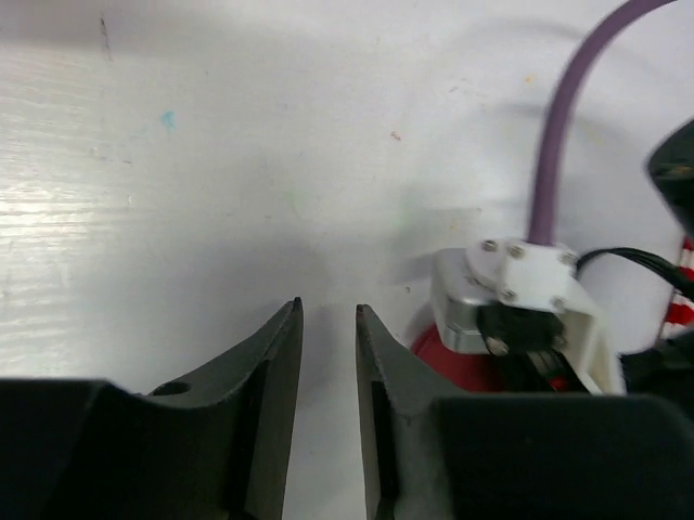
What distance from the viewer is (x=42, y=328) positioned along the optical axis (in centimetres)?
13.8

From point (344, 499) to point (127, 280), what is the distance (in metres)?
0.135

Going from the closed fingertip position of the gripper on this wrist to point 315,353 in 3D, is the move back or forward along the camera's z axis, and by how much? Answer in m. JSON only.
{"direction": "forward", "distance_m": 0.037}

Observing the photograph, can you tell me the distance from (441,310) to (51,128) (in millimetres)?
145

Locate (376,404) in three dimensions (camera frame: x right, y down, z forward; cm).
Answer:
(0.5, 2.4, 7.1)

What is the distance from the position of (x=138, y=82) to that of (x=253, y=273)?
8.1cm

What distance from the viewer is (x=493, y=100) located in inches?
9.32

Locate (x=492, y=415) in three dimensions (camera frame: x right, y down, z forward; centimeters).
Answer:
(1.2, 1.2, 3.3)

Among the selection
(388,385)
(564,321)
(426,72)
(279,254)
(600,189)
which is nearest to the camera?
(388,385)

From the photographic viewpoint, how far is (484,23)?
232 millimetres

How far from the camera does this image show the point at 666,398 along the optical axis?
154 mm

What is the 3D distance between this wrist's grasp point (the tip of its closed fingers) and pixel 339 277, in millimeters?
44

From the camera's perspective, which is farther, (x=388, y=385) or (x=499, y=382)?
(x=499, y=382)

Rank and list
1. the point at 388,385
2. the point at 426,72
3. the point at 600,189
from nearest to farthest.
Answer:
the point at 388,385
the point at 426,72
the point at 600,189

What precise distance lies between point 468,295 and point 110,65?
146 millimetres

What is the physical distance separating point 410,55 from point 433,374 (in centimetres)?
17.5

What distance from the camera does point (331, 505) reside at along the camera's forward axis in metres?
0.190

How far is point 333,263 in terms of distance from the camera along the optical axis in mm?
190

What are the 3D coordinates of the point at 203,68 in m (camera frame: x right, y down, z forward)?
(-0.055, -0.075, 0.162)

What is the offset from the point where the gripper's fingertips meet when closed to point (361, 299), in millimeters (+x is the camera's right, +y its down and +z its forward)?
(13, -1, 48)

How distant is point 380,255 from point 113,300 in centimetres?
11.3

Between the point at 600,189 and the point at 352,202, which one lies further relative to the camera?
the point at 600,189

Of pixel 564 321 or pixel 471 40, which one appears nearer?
pixel 564 321

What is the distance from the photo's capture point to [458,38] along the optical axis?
0.223 metres

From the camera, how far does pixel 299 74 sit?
0.594 feet

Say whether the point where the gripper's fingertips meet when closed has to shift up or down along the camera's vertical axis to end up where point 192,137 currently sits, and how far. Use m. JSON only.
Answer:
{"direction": "up", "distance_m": 0.065}

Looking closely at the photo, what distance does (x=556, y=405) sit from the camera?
0.112 ft
